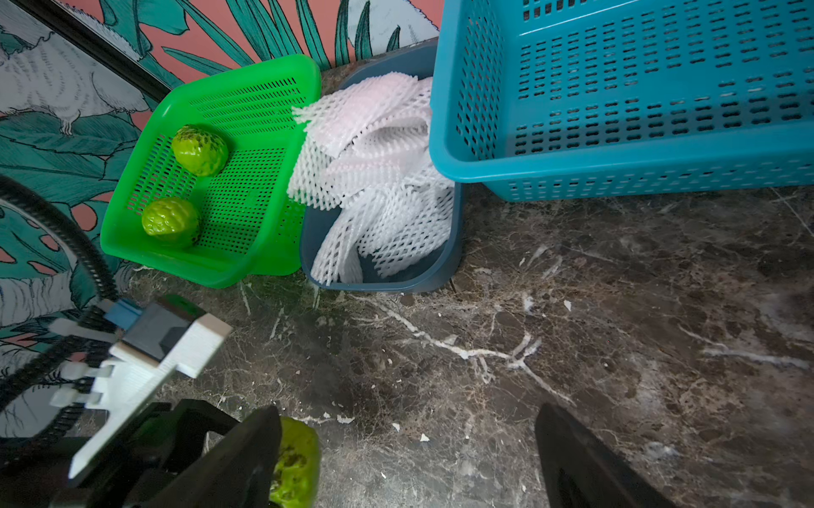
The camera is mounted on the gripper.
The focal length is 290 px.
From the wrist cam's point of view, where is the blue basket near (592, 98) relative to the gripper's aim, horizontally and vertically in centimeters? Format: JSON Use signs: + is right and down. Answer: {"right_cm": 17.8, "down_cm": -9.7}
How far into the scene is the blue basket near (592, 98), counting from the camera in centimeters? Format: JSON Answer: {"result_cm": 27.2}
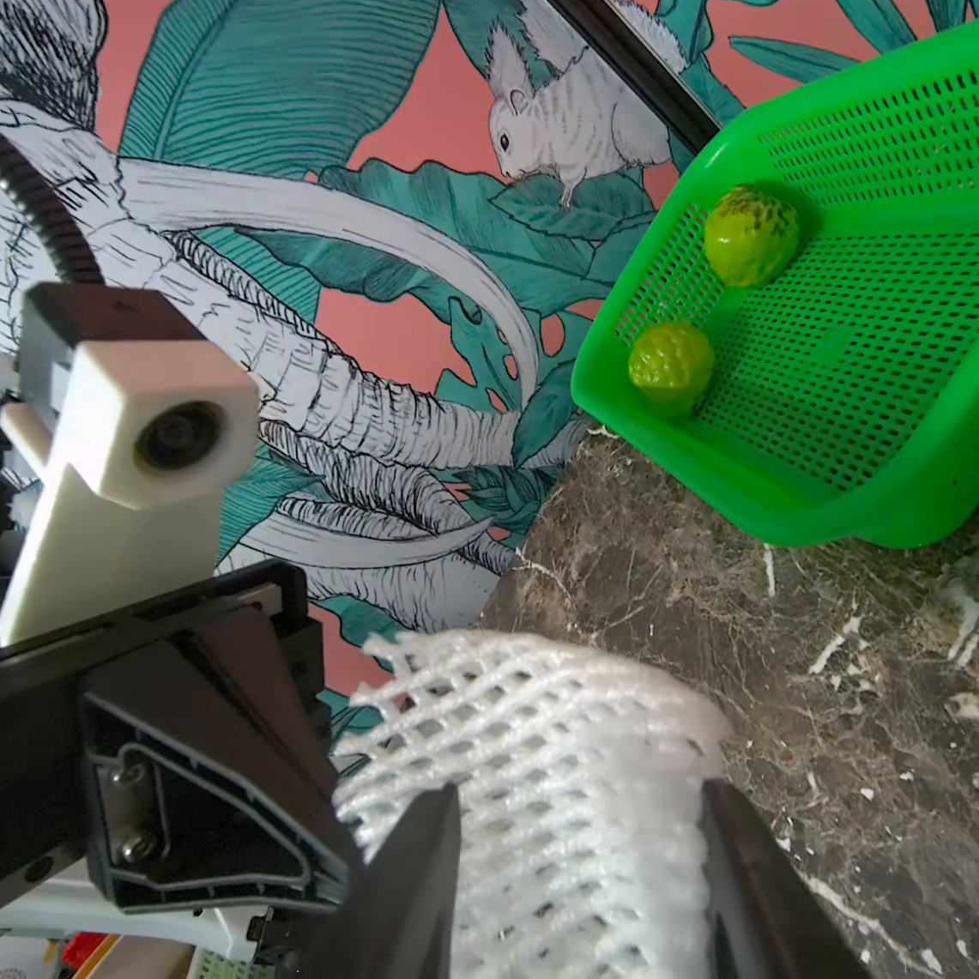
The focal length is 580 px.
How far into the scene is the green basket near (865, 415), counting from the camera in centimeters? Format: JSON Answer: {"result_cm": 36.1}
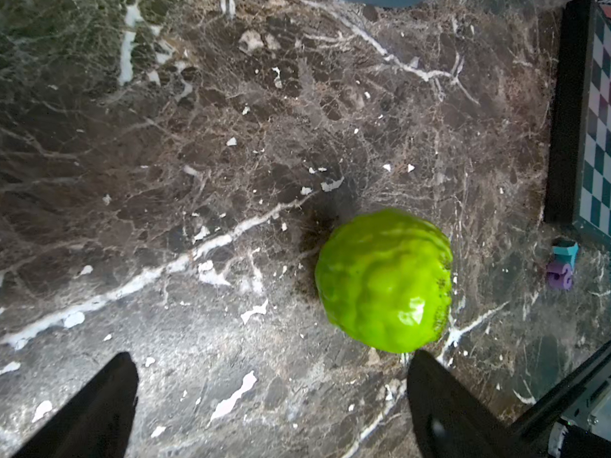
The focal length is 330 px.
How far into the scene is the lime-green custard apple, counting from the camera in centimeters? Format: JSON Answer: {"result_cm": 16.3}
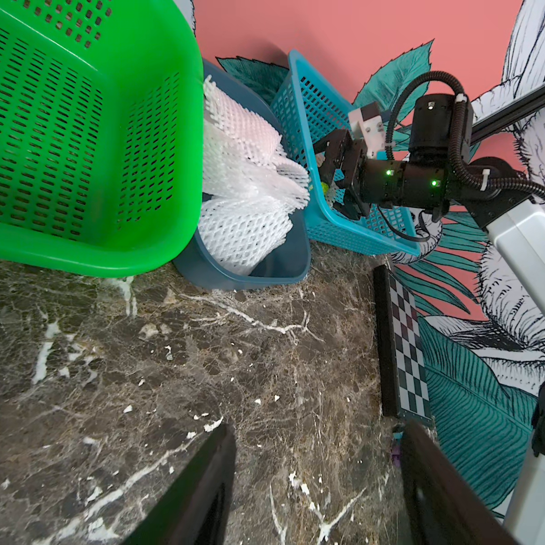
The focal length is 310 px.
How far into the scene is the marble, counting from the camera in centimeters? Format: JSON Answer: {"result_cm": 21.5}
